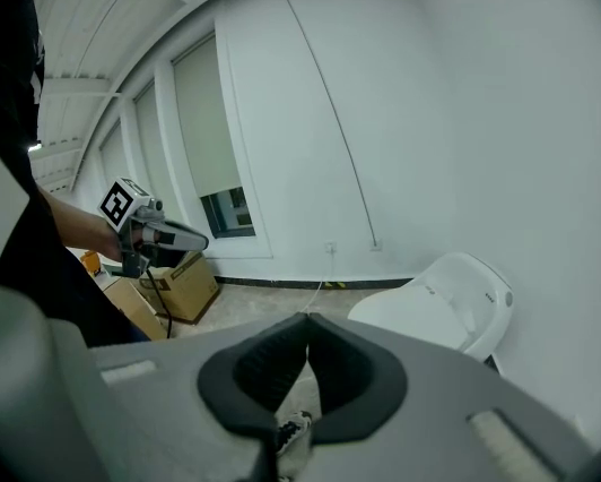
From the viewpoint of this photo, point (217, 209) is 199.3 cm away.
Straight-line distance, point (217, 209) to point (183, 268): 93.1 cm.
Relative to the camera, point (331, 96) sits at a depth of 87.8 cm.
